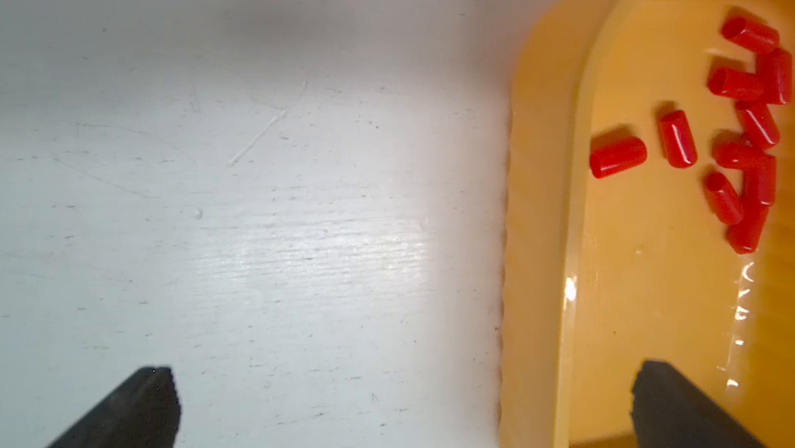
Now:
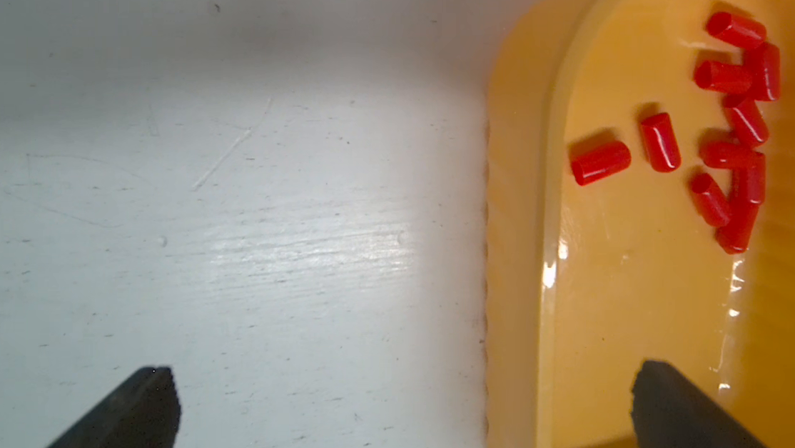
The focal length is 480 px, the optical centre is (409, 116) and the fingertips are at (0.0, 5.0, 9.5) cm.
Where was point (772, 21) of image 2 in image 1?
[785, 28]
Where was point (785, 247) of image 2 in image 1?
[794, 249]
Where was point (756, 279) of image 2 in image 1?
[764, 280]
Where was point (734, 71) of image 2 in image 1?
[747, 78]
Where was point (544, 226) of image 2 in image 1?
[570, 205]
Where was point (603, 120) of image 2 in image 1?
[621, 116]
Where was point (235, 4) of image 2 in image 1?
out of view
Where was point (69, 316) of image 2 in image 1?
[107, 281]
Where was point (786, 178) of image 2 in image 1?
out of view
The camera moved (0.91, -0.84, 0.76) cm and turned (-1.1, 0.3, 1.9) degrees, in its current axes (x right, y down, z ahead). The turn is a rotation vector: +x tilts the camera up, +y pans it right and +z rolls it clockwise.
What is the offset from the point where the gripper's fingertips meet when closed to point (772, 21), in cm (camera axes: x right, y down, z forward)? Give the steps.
In image 1: (785, 28)
Lens distortion: small
With the camera's turn undone = (785, 28) rotated by (1.1, -0.3, -1.9) degrees = (779, 6)
Shift in y = 6 - 21 = -15 px
Pixels from centre = 6 - 116 = -110 px
Depth = (focal length * move down - pixels from centre * move ahead) / shift = (480 * (-0.84) - (-110) * 0.76) / (-15) = (-403.2 - (-83.6)) / (-15) = -319.6 / (-15) = 21.3 cm
Right of the camera ~ 16.2 cm
Down from the camera ~ -3.9 cm
From the fingertips = (right, down, depth) - fingertips = (16.2, -3.9, 21.3) - (0.0, 5.0, 9.5) = (16.2, -8.9, 11.8) cm
Would closing now pinch that exact spot? no
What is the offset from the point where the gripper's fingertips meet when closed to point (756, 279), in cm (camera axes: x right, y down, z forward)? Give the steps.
In image 1: (764, 280)
Lens distortion: small
With the camera's turn undone = (764, 280) rotated by (1.1, -0.3, -1.9) degrees = (763, 258)
Shift in y = 258 - 279 = -21 px
Pixels from centre = 258 - 116 = 142 px
Depth = (focal length * move down - pixels from centre * move ahead) / shift = (480 * (-0.84) - 142 * 0.76) / (-21) = (-403.2 - 107.92) / (-21) = -511.12 / (-21) = 24.3 cm
Right of the camera ~ 17.6 cm
Down from the camera ~ 7.8 cm
From the fingertips = (right, down, depth) - fingertips = (17.6, 7.8, 24.3) - (0.0, 5.0, 9.5) = (17.6, 2.8, 14.8) cm
Would closing now pinch that exact spot? no
